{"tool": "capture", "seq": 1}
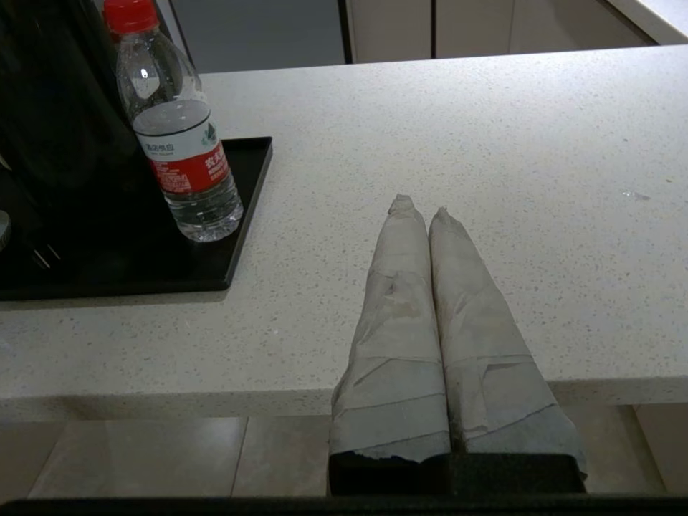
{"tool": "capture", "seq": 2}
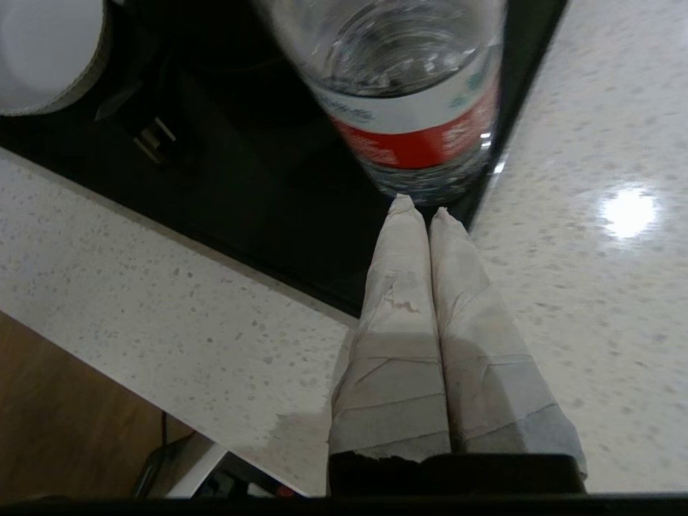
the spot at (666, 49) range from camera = 8 inches
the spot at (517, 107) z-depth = 9 inches
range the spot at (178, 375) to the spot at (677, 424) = 9 inches
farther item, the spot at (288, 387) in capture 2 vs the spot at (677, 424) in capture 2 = the spot at (288, 387) in capture 2
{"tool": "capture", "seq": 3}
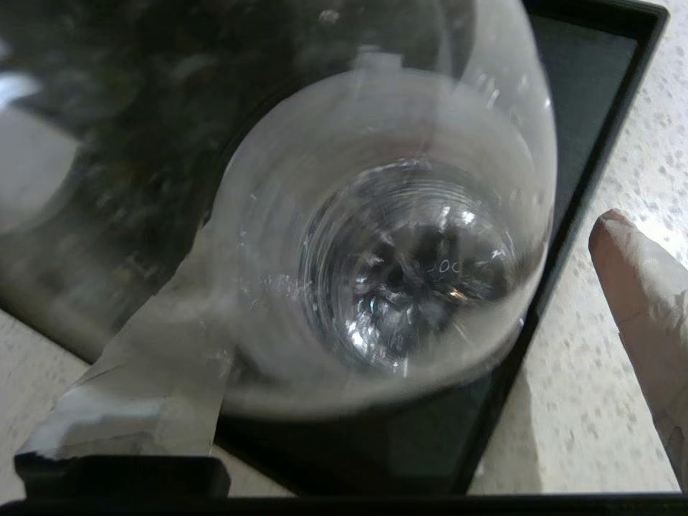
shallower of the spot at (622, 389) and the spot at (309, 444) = the spot at (622, 389)
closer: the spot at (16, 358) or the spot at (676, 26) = the spot at (676, 26)
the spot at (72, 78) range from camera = 9 inches
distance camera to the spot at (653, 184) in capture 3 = 7 inches
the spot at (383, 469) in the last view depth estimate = 7 inches
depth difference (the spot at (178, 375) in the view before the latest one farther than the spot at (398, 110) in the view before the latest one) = 5 inches
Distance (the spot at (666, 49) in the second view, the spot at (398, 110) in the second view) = 6 inches
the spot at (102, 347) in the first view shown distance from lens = 15 inches
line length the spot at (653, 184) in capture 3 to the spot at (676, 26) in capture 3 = 3 inches
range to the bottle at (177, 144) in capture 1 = 15 inches
